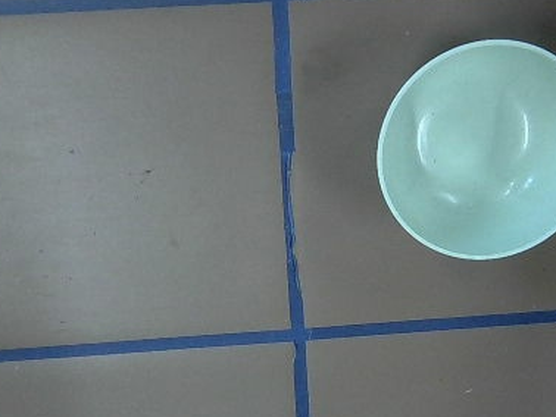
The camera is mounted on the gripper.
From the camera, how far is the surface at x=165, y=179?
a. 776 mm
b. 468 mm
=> b.
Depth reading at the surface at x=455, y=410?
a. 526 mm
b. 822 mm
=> a.
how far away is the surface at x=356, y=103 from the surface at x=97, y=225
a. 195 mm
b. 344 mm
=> a.
